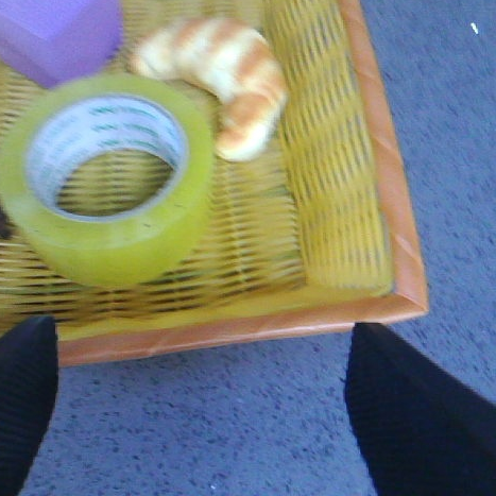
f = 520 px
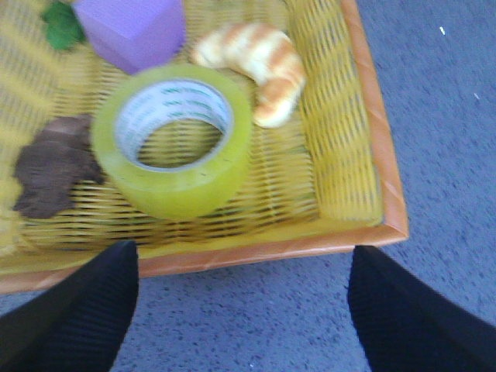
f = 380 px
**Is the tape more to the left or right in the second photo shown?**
left

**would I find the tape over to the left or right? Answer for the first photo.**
left

